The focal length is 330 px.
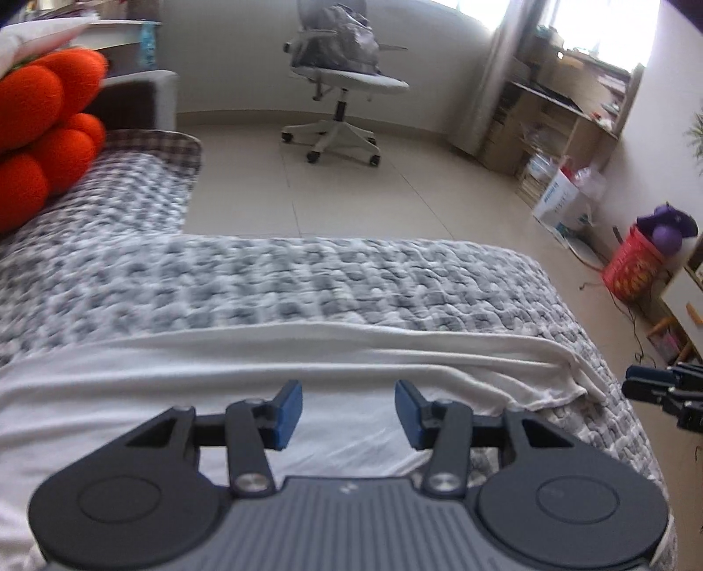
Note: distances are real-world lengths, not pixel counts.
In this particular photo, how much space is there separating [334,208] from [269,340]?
106.8cm

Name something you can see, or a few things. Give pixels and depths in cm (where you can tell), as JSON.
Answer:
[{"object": "white office chair", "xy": [342, 88]}, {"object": "white garment", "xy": [219, 382], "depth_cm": 20.7}, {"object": "grey-and-white checked quilt", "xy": [307, 281], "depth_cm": 29.2}]

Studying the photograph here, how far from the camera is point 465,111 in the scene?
6.534 feet

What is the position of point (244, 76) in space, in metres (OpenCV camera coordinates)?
(-0.644, -1.462, 1.594)

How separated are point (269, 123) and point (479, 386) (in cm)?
218.3

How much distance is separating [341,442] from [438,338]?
12.1 cm

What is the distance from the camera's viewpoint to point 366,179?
1.466m

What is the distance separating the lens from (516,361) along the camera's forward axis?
0.253 m

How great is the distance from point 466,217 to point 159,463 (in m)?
1.560

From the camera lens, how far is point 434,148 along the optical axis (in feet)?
6.877

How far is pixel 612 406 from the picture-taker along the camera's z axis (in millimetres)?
257

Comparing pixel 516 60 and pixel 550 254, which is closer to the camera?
pixel 550 254

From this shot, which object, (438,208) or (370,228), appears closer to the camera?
(370,228)

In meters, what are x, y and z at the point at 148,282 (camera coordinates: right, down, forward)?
(-0.173, -0.025, 0.247)

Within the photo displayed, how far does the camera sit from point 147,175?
0.465 meters

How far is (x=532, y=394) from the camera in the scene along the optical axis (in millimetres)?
237

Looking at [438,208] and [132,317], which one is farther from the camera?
[438,208]

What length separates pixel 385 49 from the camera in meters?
1.412
